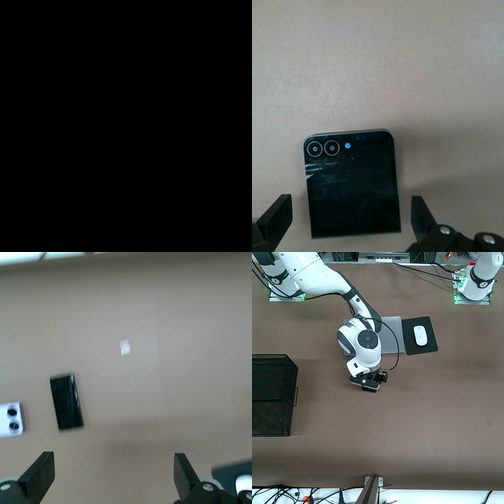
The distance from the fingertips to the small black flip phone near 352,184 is 0.016 m.
